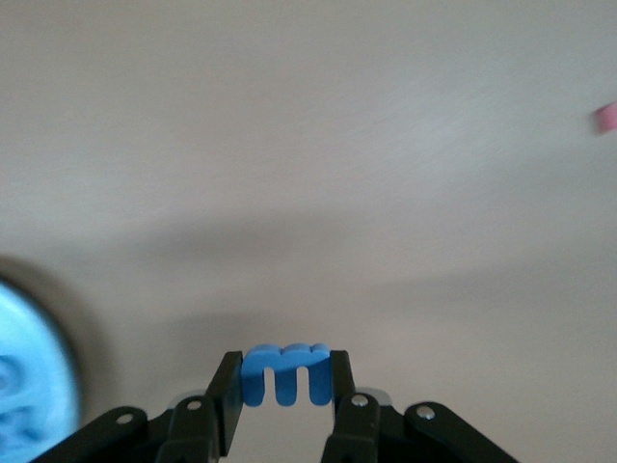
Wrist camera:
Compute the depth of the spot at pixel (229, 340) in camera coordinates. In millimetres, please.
277

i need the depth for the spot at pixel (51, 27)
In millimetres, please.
252

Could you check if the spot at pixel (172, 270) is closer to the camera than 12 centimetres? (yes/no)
No.

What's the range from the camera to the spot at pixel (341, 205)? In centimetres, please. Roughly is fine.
26

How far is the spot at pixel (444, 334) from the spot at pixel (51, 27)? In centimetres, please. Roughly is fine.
35

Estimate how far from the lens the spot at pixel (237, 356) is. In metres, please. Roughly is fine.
0.15

